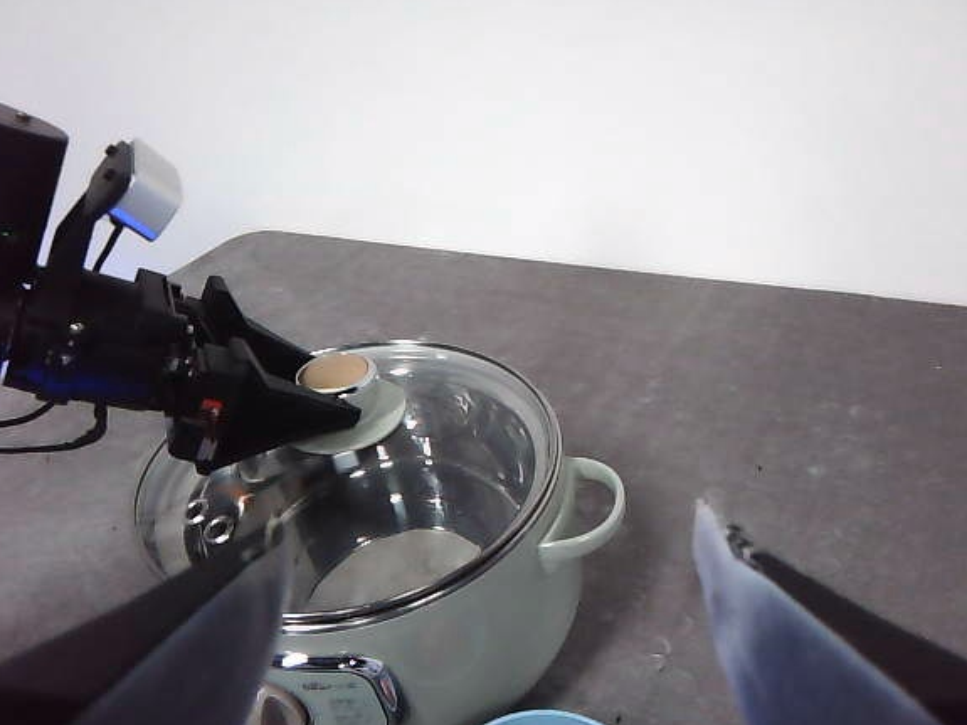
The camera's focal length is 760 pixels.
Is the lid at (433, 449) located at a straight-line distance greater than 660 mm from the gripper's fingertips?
No.
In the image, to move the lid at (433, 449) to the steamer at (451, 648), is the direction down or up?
down
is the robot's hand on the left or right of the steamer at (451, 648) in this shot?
right
